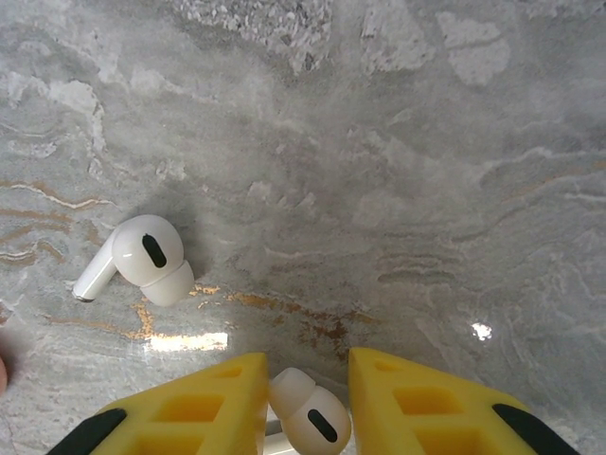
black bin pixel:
not found
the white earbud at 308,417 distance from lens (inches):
3.3
